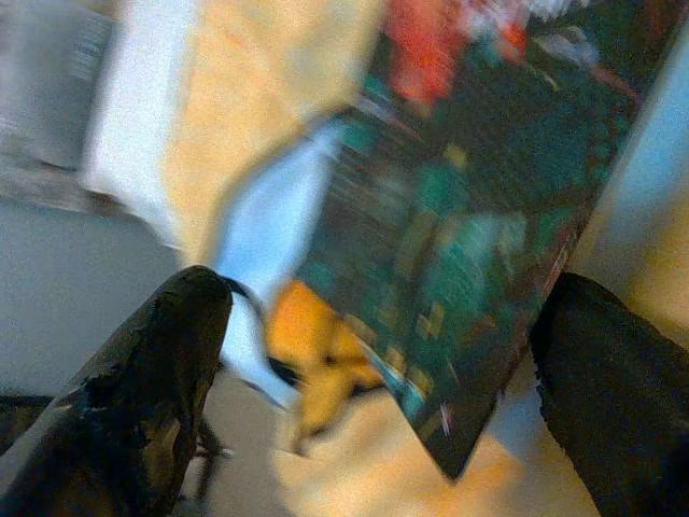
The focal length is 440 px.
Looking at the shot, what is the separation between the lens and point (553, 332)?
0.275 ft

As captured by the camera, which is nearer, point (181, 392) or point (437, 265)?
point (181, 392)

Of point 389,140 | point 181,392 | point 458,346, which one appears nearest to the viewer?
point 181,392

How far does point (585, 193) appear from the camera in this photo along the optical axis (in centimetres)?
7.4

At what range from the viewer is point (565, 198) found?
7.6 cm

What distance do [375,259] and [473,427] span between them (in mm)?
51

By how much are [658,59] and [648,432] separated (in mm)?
57

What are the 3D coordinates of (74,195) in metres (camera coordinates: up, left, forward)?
(0.144, 0.669, 1.084)

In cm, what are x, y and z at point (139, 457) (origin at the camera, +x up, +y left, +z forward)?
(-2.8, 2.8, 6.0)

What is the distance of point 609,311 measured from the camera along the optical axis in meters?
0.08

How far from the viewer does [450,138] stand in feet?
0.33

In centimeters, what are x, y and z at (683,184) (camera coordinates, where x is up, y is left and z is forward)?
(1.4, -7.0, 9.0)

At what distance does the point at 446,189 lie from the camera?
10.1 centimetres

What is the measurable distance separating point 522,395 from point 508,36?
0.274 feet

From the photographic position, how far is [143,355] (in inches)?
2.58

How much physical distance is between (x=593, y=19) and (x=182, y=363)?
9.1 cm

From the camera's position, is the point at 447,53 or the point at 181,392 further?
the point at 447,53

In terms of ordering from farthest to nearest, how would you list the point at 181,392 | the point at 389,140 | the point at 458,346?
the point at 389,140, the point at 458,346, the point at 181,392

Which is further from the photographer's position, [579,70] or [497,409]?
[497,409]

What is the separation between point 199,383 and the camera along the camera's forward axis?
0.254 feet

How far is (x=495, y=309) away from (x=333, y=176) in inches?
3.12

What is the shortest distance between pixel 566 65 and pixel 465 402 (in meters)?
0.07

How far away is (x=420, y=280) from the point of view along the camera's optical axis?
0.10 meters
